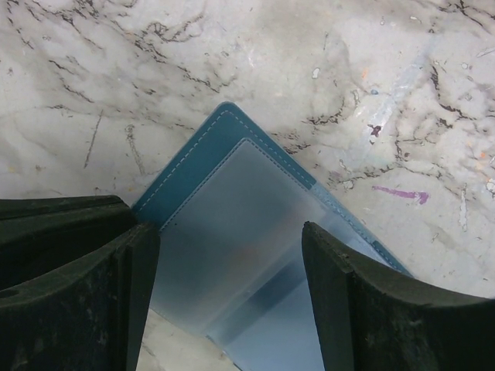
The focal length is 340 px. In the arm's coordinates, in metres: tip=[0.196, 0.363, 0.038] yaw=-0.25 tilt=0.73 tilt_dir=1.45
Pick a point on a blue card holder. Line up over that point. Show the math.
Blue card holder: pixel (230, 200)
Where the gripper would land: (231, 226)
Error right in the image: about 0.000 m
Error up in the image: about 0.012 m
Image right, in the arm's axes = (cos(yaw), sin(yaw)) = (cos(-0.25), sin(-0.25)) = (0.969, -0.247)
Image up, in the arm's axes = (-sin(yaw), cos(yaw)) = (0.247, 0.969)
Move = error right * image right + error up * image up = 0.000 * (0.969, -0.247) + 0.012 * (0.247, 0.969) = (0.003, 0.012) m
Goal = tip + move = (0.196, 0.363) + (0.003, 0.012) = (0.199, 0.375) m
Distance to move = sqrt(0.003^2 + 0.012^2) = 0.012 m
Lined up before moving (within 0.02 m)? 0.012 < 0.02, so yes
